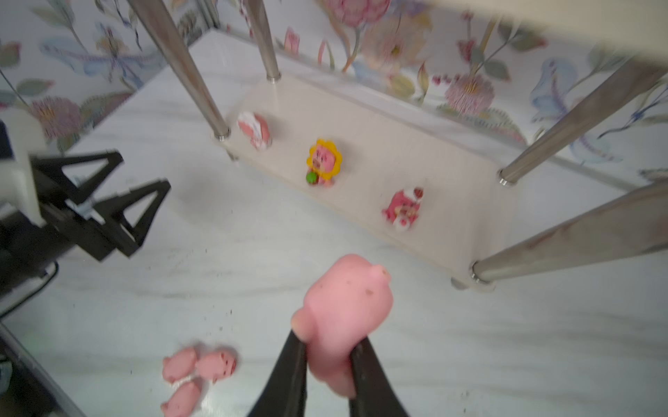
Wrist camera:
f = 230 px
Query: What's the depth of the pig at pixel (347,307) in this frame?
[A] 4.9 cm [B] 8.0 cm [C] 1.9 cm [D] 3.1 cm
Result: B
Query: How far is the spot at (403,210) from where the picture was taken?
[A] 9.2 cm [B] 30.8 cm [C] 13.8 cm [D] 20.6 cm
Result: B
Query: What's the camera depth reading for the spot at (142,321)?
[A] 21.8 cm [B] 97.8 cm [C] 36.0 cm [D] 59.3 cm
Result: C
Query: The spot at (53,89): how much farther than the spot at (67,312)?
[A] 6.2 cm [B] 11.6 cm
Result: B
